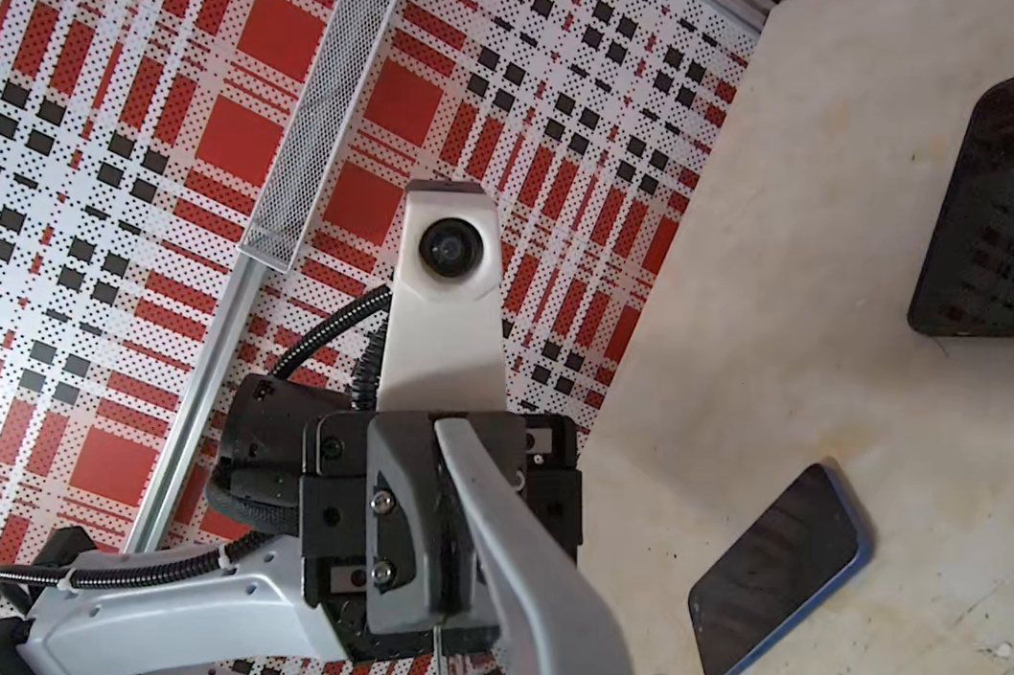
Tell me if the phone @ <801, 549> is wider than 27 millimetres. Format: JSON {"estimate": true}
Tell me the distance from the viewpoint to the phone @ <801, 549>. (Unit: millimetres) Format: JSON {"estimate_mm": 398}
